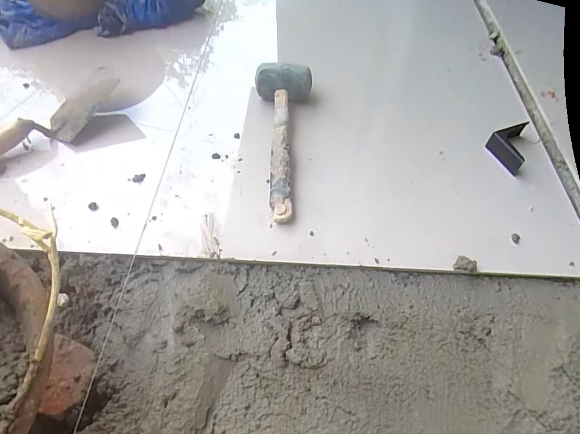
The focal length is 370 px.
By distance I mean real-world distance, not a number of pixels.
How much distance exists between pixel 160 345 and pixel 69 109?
44.8 cm

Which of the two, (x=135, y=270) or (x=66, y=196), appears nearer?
(x=135, y=270)

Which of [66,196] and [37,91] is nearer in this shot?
[66,196]

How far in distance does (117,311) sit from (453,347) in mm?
397

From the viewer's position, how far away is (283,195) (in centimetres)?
50.2

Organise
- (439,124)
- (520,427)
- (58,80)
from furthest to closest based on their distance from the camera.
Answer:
(58,80), (439,124), (520,427)

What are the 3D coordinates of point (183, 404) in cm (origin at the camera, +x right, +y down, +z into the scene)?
(-10.6, 18.7, 36.4)

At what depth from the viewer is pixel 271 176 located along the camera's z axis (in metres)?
0.528

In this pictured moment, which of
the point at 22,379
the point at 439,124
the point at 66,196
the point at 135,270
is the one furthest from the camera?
the point at 439,124

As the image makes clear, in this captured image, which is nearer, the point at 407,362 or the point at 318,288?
the point at 407,362

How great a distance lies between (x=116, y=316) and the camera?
438 mm

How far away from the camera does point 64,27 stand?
80.2cm

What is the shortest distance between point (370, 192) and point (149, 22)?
0.702m

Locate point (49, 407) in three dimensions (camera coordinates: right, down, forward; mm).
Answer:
(-258, 205, 391)

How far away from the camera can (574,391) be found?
379 mm

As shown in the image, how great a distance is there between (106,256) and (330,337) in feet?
0.994

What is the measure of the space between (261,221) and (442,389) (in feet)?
0.954

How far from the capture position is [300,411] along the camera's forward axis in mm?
376

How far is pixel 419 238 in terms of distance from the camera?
480 mm

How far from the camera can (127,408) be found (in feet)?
1.227

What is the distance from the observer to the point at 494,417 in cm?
37.2

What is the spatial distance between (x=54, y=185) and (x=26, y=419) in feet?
1.158

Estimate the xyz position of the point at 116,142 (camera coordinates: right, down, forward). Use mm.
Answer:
(-290, -124, 609)
